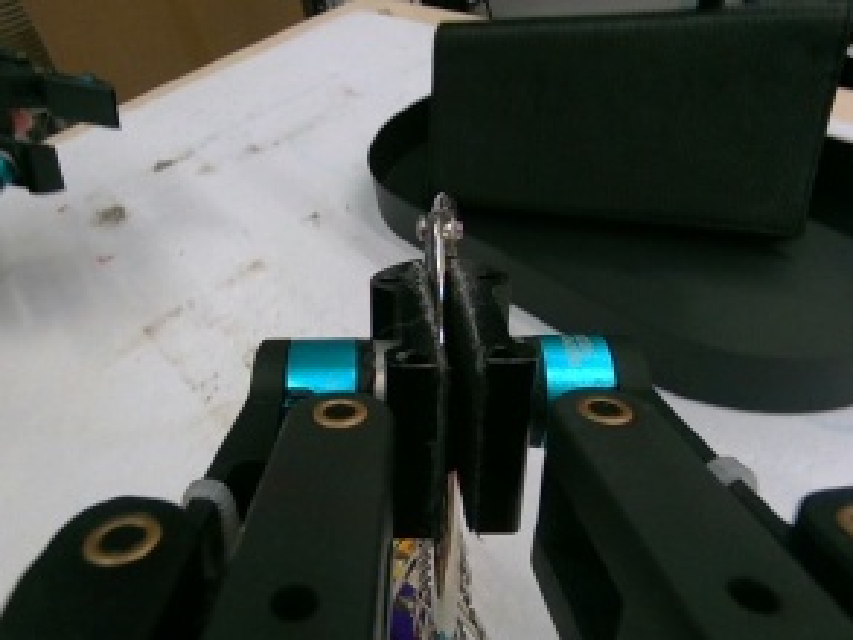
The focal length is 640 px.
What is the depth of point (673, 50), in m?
0.282
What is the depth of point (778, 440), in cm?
22.1
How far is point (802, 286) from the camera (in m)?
0.269
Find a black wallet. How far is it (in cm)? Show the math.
Location: (644, 117)
Endpoints: (432, 117), (828, 117)
Apparent span = 828 - 432 = 396 px
Real span ≈ 18.2 cm
Depth = focal length * real span / apparent span = 640 * 18.2 / 396 = 29.4 cm
